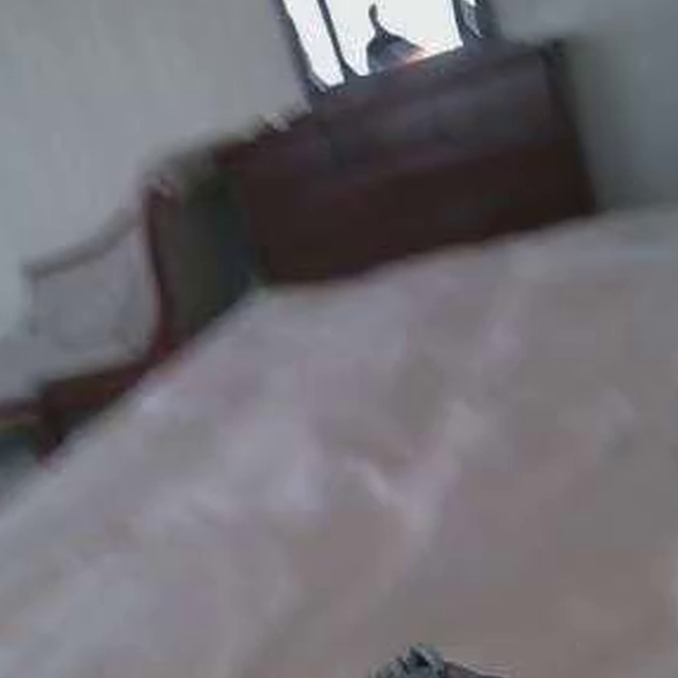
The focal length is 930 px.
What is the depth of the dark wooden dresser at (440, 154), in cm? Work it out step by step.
True size ≈ 113.3 cm
Edges: (236, 205), (573, 121)
Apparent size = sqrt((573 - 236)^2 + (205 - 121)^2) = 347 px
Depth = focal length * true size / apparent size = 930 * 113.3 / 347 = 303.7 cm
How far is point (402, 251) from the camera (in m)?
3.065
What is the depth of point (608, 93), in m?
3.170
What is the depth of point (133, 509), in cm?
91.5
